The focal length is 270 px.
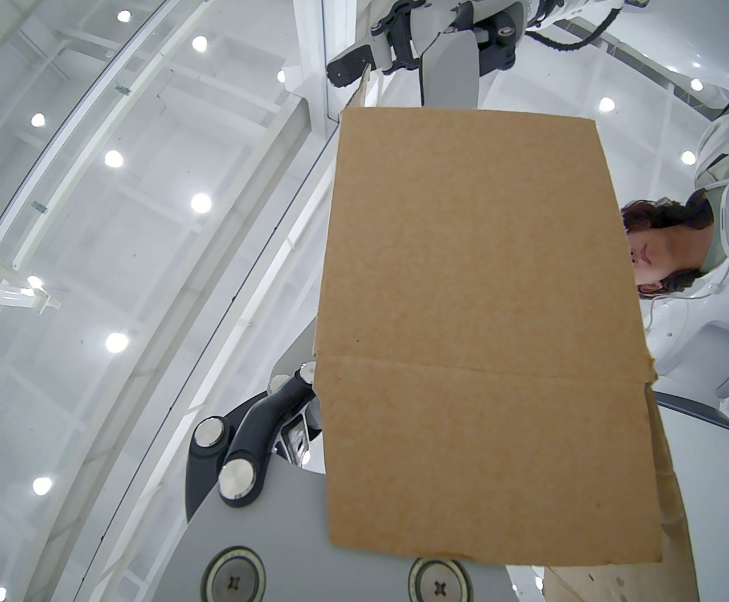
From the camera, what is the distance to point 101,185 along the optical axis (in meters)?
3.146

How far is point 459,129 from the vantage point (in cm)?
7.1

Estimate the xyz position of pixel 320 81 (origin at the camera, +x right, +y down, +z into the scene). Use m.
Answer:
(-0.298, -2.425, 3.041)

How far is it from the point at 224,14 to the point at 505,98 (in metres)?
3.670

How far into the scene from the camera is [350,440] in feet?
0.183

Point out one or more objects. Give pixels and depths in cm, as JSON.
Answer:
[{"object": "carton", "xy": [483, 341], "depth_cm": 5.8}]

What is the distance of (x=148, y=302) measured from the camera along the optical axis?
329.4 cm

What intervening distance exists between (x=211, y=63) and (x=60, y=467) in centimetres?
545.2

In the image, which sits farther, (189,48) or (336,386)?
(189,48)

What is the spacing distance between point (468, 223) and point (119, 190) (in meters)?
4.310

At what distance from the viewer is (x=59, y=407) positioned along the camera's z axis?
3.232 m

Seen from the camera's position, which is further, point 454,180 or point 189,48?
point 189,48

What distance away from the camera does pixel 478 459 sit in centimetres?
5.2

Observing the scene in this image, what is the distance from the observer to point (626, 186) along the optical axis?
9.296 ft

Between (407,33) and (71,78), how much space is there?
466.1cm

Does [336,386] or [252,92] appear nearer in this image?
[336,386]

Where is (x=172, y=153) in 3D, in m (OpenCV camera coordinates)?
(-2.083, -1.670, 3.210)

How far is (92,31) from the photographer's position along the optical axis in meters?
2.760
